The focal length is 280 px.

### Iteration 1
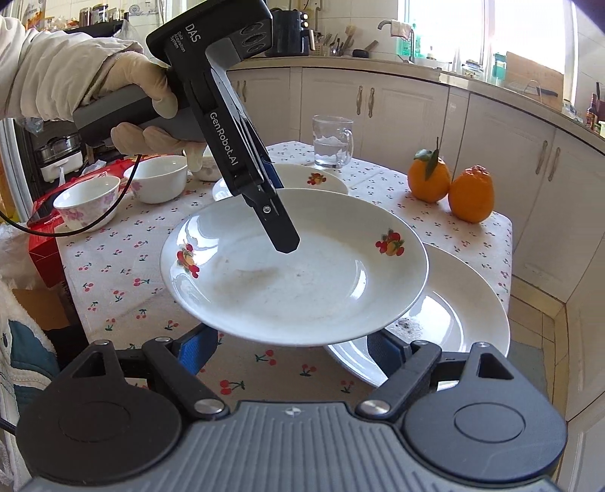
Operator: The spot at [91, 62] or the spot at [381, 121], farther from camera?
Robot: the spot at [381, 121]
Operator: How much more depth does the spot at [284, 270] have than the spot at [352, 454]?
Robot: around 13.6 cm

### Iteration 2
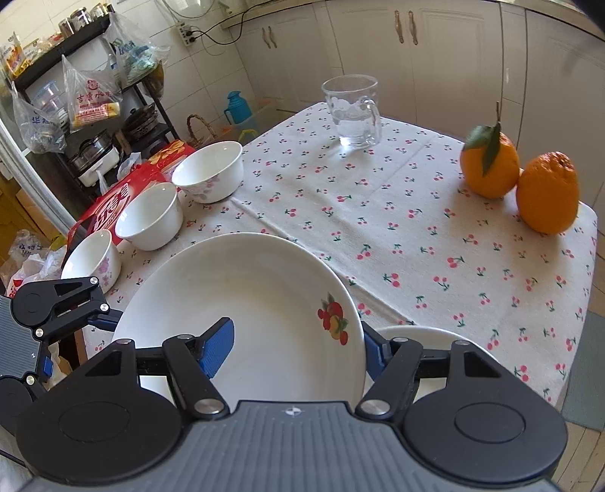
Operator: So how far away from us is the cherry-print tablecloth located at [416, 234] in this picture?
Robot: around 27.3 cm
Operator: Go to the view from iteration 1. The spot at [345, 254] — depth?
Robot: around 19.2 cm

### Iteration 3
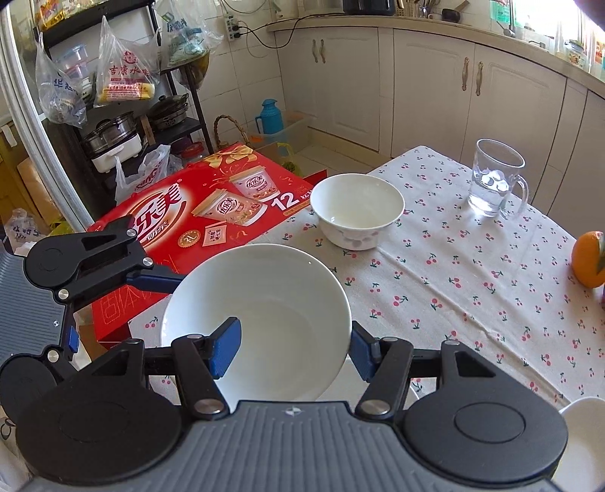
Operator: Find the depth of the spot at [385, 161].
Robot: around 139.3 cm
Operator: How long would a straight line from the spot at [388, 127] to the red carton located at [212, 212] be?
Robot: around 114.3 cm
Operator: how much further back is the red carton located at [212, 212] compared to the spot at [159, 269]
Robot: around 30.2 cm
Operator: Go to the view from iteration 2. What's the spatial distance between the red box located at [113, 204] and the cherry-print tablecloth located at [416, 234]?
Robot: around 66.7 cm

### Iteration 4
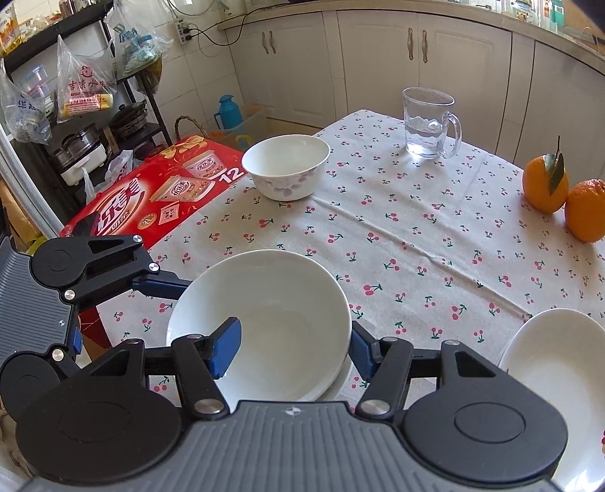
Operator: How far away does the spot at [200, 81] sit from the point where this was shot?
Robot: around 144.5 cm
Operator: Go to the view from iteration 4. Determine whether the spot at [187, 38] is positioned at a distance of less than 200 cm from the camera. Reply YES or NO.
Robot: YES
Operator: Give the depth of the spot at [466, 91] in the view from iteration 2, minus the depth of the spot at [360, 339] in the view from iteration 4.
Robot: 63.5 cm
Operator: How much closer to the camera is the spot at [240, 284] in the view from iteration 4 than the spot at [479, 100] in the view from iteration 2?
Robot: 55.6 cm
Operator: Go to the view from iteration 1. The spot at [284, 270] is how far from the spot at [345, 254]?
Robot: around 4.5 cm
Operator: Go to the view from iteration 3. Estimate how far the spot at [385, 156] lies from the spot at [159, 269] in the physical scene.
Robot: around 145.3 cm
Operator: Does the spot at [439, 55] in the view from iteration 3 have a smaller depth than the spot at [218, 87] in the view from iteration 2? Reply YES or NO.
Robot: YES
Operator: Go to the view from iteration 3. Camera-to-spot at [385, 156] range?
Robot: around 138.0 cm
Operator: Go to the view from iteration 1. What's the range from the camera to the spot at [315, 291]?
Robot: around 16.6 cm
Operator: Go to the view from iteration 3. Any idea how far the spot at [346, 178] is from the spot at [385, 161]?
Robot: around 120.0 cm
